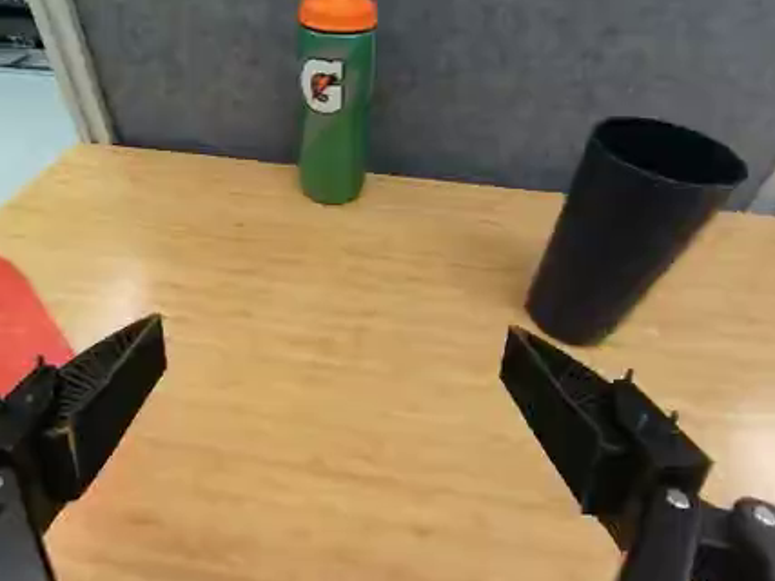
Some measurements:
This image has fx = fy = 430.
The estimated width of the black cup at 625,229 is nine centimetres.
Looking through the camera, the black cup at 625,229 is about twenty-eight centimetres away.
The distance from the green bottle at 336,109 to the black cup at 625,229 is twenty-six centimetres.
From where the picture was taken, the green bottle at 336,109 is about forty-two centimetres away.
